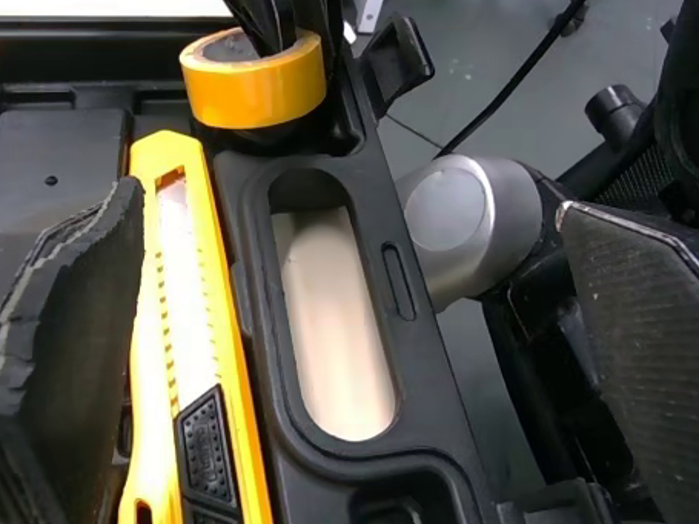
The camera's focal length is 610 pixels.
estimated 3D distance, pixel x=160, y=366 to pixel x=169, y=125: 4 inches.
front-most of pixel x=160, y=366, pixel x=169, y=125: Pixel x=160, y=366.
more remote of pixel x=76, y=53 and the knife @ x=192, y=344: Pixel x=76, y=53.
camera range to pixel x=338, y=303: 7 inches.
